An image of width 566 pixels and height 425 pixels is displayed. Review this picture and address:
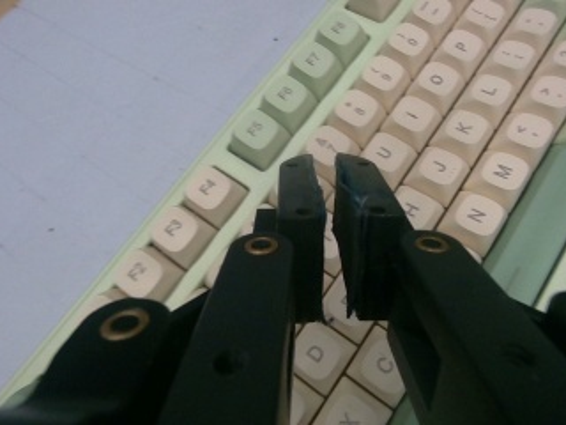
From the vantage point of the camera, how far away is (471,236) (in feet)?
0.40

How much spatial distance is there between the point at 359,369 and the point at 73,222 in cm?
15.9

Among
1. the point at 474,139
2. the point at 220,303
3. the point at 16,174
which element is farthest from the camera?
the point at 16,174

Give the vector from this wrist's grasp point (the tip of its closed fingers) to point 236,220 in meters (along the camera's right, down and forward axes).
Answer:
(-0.028, 0.007, 0.036)

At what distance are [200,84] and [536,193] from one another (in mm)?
173

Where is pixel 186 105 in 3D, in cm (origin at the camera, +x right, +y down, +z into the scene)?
(-5.2, -5.8, 21.2)

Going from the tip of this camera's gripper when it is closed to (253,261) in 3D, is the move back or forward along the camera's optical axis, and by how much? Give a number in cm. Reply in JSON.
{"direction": "back", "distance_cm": 3.3}

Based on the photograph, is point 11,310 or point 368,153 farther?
point 11,310

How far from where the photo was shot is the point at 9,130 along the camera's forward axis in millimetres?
237

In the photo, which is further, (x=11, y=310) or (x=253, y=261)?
(x=11, y=310)

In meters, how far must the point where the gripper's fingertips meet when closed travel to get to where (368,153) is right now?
0.04

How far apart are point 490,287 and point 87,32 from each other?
285 millimetres

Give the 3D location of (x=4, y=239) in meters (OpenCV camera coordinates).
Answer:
(-0.143, 0.014, 0.204)

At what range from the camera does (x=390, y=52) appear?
0.499ft

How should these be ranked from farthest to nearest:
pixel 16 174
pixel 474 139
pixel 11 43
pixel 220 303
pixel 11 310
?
1. pixel 11 43
2. pixel 16 174
3. pixel 11 310
4. pixel 474 139
5. pixel 220 303

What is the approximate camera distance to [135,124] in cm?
21.5

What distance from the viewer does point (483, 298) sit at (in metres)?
0.06

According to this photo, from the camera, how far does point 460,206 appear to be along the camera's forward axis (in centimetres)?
12.5

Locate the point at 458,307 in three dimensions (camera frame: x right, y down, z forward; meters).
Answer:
(0.028, 0.015, 0.060)

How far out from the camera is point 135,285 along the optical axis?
5.23 inches

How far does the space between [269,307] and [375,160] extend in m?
0.09

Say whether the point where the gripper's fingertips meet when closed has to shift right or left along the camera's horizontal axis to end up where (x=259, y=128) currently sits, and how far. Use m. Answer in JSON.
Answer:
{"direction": "left", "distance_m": 0.020}

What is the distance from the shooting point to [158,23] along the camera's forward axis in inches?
9.65

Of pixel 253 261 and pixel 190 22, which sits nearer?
pixel 253 261

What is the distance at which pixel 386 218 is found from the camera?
0.269 feet

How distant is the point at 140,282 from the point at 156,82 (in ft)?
0.45
